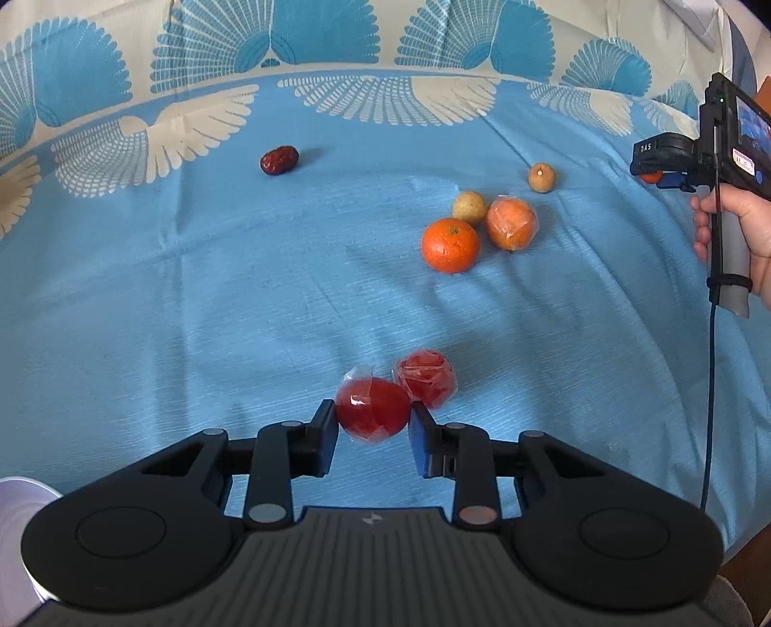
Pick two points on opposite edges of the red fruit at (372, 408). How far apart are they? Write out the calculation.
Physical span ≈ 2.6 cm
Edge pixels: (371, 377), (375, 442)
Apparent span = √((375 − 371)² + (442 − 377)²) = 65 px
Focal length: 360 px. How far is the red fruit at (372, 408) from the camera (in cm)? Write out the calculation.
Depth = focal length × physical span ÷ apparent span = 360 × 2.6 ÷ 65 = 14.4 cm
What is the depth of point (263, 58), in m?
0.32
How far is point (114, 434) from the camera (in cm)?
16.2
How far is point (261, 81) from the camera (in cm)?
33.1
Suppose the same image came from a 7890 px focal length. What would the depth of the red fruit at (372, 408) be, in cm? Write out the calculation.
Depth = focal length × physical span ÷ apparent span = 7890 × 2.6 ÷ 65 = 315.6 cm
